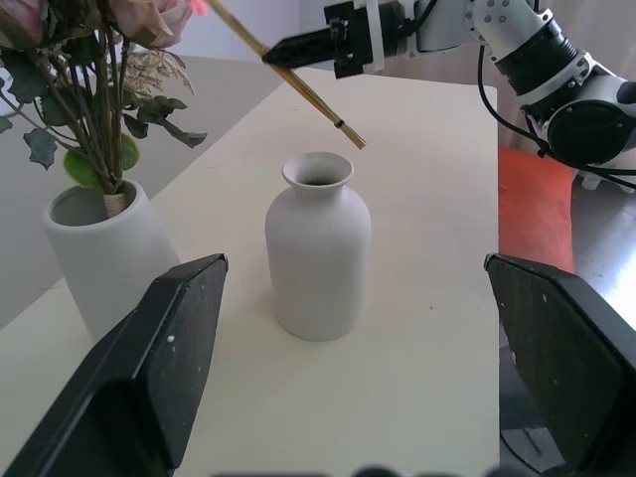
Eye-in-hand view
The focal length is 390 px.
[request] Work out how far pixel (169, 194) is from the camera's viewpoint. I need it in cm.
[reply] The camera is 46.7cm from pixel (169, 194).
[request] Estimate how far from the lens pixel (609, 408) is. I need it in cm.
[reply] Close to 6.1cm.
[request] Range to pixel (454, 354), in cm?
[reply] Approximately 30.0cm.
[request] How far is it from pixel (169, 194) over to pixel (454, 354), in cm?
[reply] Looks like 35.7cm.
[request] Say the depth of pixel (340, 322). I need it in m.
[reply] Pixel (340, 322) sits about 0.302m away.
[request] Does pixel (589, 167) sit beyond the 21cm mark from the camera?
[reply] Yes.
